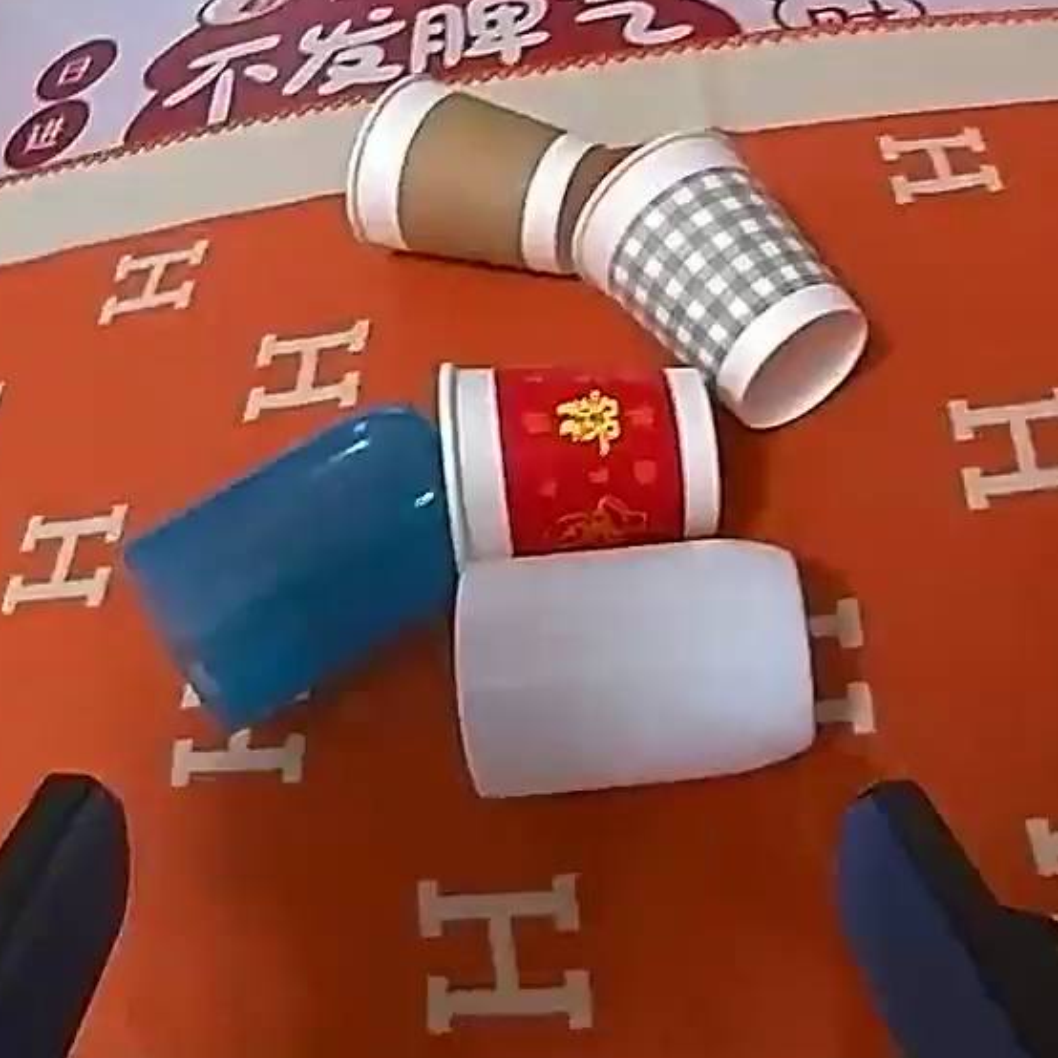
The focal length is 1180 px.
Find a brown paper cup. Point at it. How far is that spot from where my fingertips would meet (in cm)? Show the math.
Where the fingertips would meet: at (490, 832), depth ≈ 12.9 cm
Brown paper cup: at (445, 172), depth ≈ 43.2 cm
Ahead = object depth - fingertip depth = 43.2 - 12.9 = 30.3 cm
Right of the fingertips ≈ -1.4 cm
Down from the fingertips ≈ -16.4 cm
Straight-line distance = √(ahead² + right² + down²) = √(30.3² + (-1.4)² + (-16.4)²) = 34.5 cm
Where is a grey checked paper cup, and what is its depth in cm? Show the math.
Position in the image: (690, 241)
Opposite edges: (614, 169), (833, 388)
Span in the image = √((833 - 614)² + (388 - 169)²) = 310 px
Actual span ≈ 10.5 cm
Distance = focal length · actual span / span in the image = 1180 · 10.5 / 310 = 40.0 cm
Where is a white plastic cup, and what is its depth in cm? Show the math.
Position in the image: (615, 663)
Opposite edges: (456, 684), (808, 649)
Span in the image = √((808 - 456)² + (684 - 649)²) = 354 px
Actual span ≈ 9.2 cm
Distance = focal length · actual span / span in the image = 1180 · 9.2 / 354 = 30.7 cm
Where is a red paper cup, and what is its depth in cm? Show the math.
Position in the image: (562, 465)
Opposite edges: (445, 466), (717, 438)
Span in the image = √((717 - 445)² + (466 - 438)²) = 273 px
Actual span ≈ 8.0 cm
Distance = focal length · actual span / span in the image = 1180 · 8.0 / 273 = 34.6 cm
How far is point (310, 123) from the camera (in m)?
0.565
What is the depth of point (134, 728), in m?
0.384
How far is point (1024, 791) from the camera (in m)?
0.303
